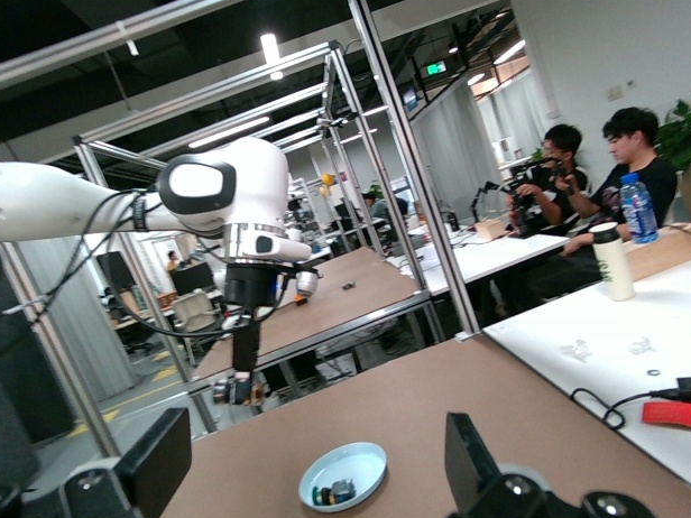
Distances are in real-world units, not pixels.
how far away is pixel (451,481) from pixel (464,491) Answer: about 0.6 inches
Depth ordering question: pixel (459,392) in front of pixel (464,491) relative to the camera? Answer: no
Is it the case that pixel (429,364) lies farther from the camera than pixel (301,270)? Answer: yes
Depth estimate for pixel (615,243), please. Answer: about 46.3 inches
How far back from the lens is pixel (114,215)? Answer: about 26.3 inches
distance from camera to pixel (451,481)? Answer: about 5.4 inches
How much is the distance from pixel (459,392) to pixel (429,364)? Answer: about 8.1 inches
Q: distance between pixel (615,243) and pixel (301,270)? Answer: about 38.6 inches
